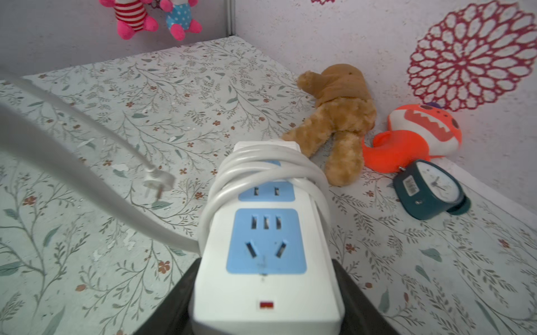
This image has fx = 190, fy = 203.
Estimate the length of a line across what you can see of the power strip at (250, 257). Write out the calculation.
Physical size ≈ 5.4 cm
Edge pixels: (202, 257), (330, 257)
Apparent size = 330 - 202 = 128 px
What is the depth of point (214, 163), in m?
0.362
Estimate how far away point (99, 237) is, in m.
0.265
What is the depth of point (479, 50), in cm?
33.0
